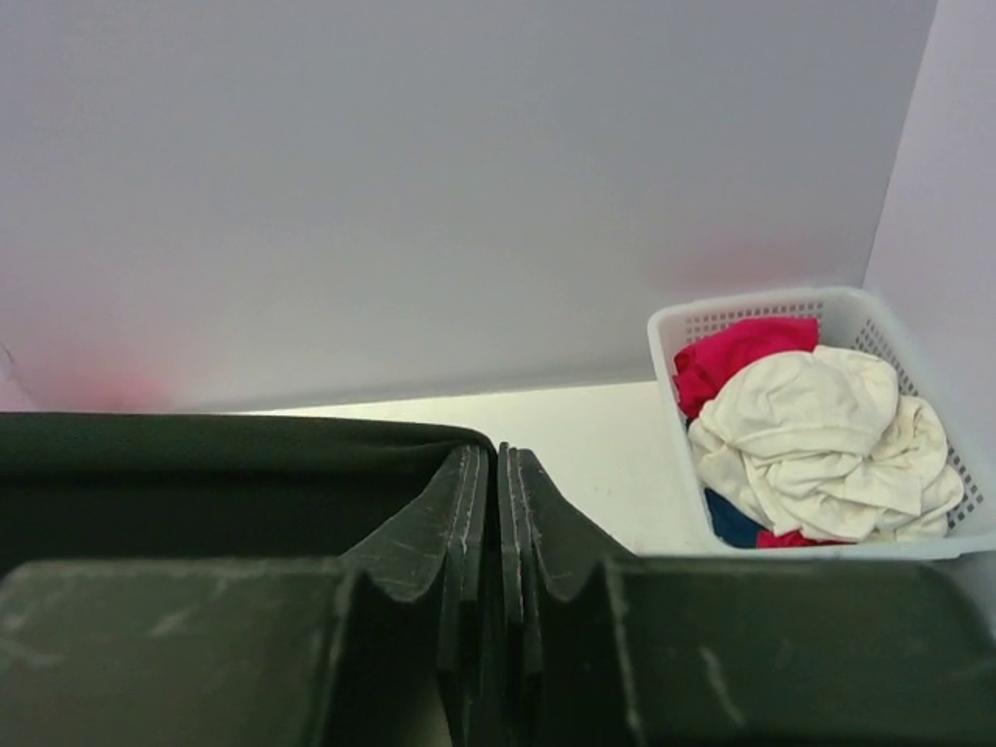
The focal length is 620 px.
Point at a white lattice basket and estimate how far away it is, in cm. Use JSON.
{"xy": [856, 319], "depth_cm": 71.3}
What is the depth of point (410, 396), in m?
0.908
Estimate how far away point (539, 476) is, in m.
0.113
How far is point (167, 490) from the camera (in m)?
0.187
